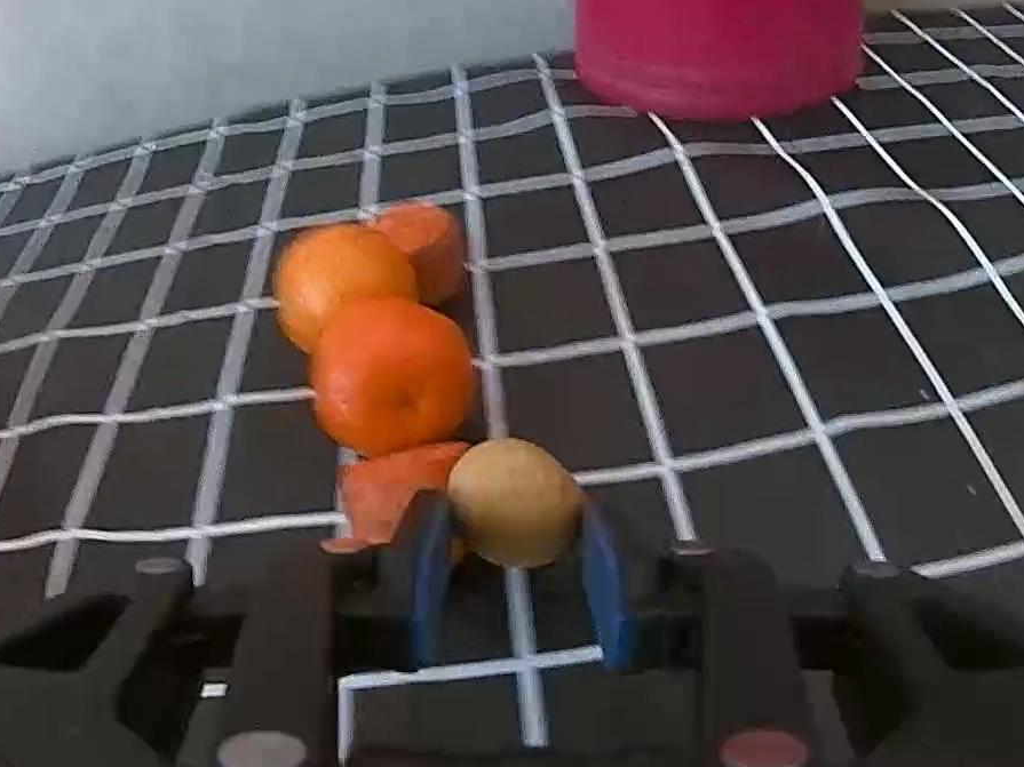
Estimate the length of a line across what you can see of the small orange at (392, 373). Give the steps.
Actual size ≈ 3.8 cm
Opposite edges: (312, 387), (471, 361)
Size in pixels = √((471 - 312)² + (387 - 361)²) = 161 px
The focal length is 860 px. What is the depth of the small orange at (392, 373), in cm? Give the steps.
Distance = focal length · actual size / size in pixels = 860 · 3.8 / 161 = 20.3 cm
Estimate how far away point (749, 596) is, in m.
0.08
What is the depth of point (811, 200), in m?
0.28
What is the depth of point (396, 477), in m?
0.17
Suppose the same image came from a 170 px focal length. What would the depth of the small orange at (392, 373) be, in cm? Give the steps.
Distance = focal length · actual size / size in pixels = 170 · 3.8 / 161 = 4.0 cm
